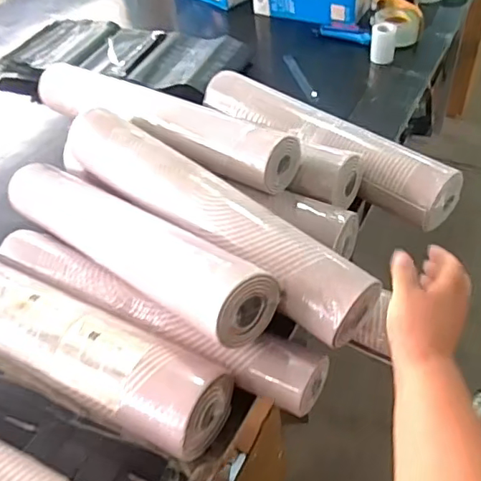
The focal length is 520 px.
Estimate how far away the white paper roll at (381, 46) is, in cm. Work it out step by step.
Endpoints: (385, 21), (382, 65)
Actual size ~ 9.8 cm
Apparent size = sqrt((385 - 382)**2 + (65 - 21)**2) = 44 px
Depth = focal length * actual size / apparent size = 520 * 9.8 / 44 = 115.8 cm
